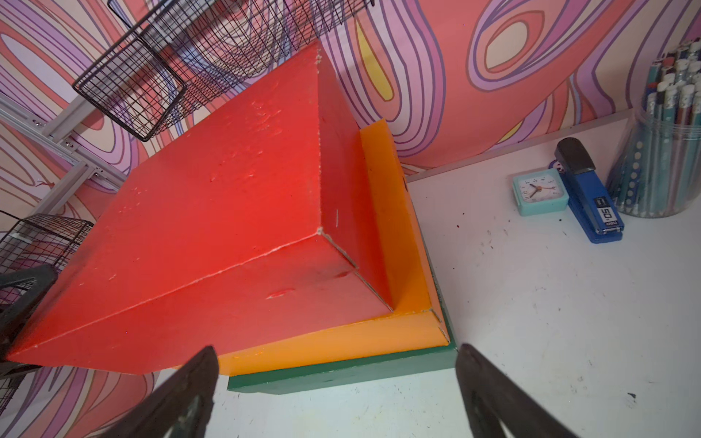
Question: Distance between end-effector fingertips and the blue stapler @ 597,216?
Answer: Something like 44.0 cm.

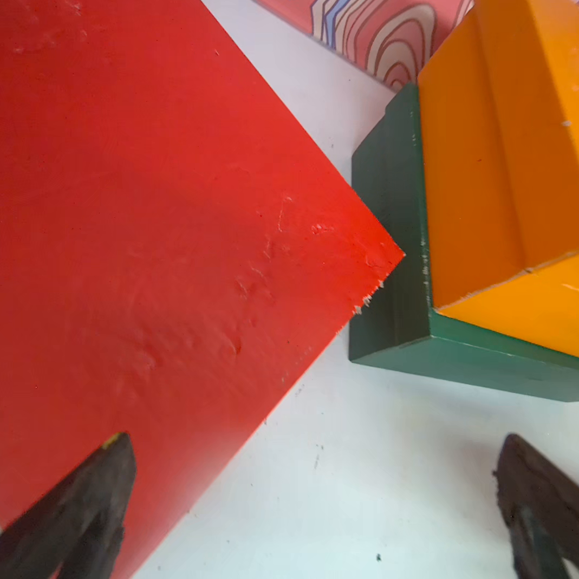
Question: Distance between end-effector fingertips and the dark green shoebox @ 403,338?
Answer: Something like 20.3 cm.

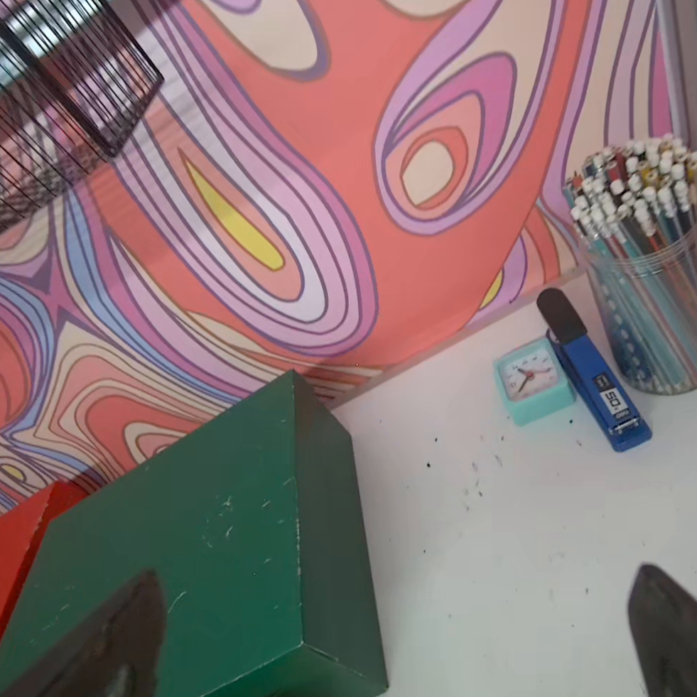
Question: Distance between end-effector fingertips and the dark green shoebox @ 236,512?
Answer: Something like 35.1 cm.

